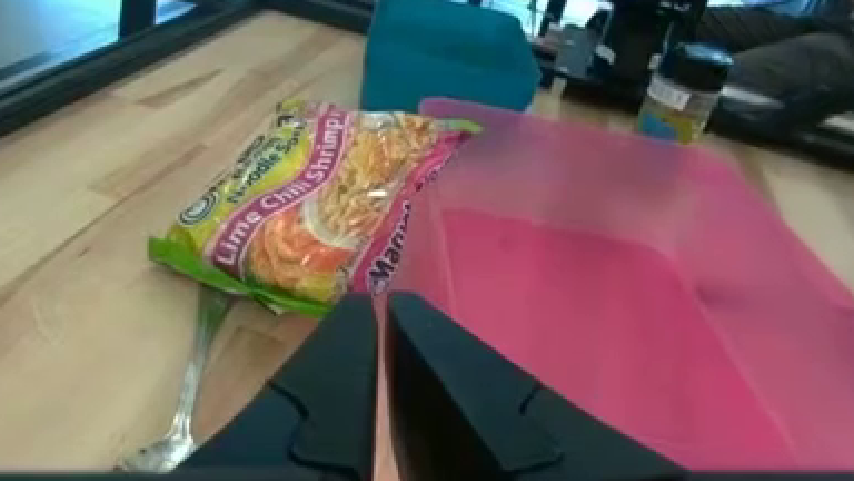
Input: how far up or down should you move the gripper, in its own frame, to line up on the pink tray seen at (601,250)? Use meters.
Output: Down: 0.124 m
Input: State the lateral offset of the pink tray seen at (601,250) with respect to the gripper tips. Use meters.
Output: Right: 0.160 m
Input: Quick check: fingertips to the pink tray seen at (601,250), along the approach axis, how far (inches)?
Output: 12.2 in
